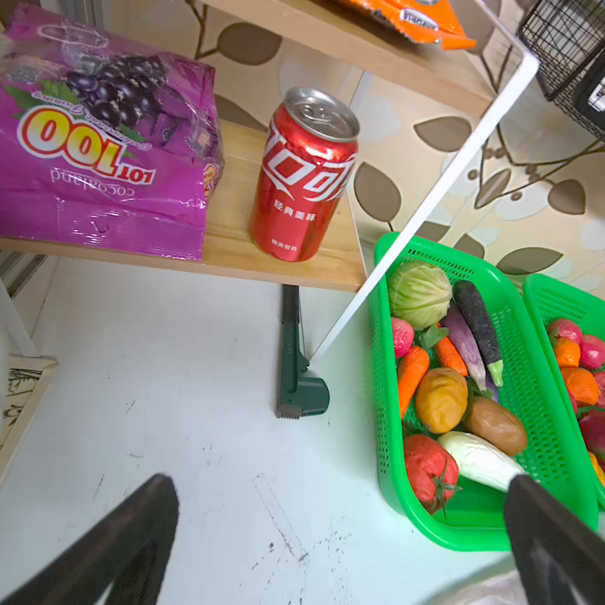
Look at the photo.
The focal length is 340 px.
Input: Relative to the gripper, how far over to the left or right is the potato near 492,423?
Output: Right 0.197 m.
Input: Given the wrist camera frame, should the end effector be moved up or down to point directly at the red soda can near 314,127?
Output: Up.
Input: Move the jaws to point at the shelf leg near 526,70: how far each way?
Output: Right 0.103 m, up 0.111 m.
Input: Teleop check — nudging the hand 0.08 m forward, would it still be short of the shelf leg near 526,70? Answer yes or no.
Output: Yes.
Input: Along the tool's pointing axis, how far past the tip is the red soda can?
Output: 0.182 m.
Input: How far should you strafe to line up with the red soda can?
Output: Left 0.015 m.
Input: So how far away from us is the potato near 492,423 in this picture?
Output: 0.434 m.
